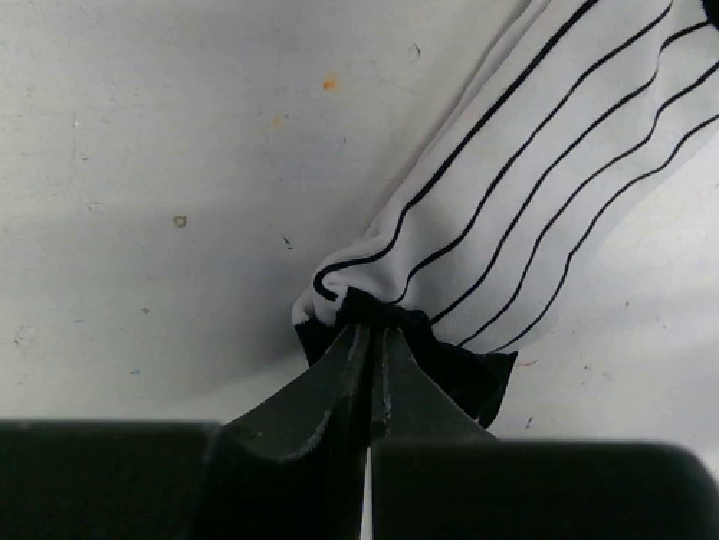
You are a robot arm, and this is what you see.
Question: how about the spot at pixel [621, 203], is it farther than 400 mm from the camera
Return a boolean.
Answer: false

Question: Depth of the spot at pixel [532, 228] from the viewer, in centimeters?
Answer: The camera is 16.9 cm from the spot at pixel [532, 228].

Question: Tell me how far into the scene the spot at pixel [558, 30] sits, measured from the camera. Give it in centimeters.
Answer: Estimated at 13.6 cm.

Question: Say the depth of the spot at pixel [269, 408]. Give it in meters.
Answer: Approximately 0.087 m.

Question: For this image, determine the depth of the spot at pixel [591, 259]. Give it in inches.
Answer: It's about 7.6 in away.

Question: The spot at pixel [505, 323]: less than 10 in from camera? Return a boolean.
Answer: true

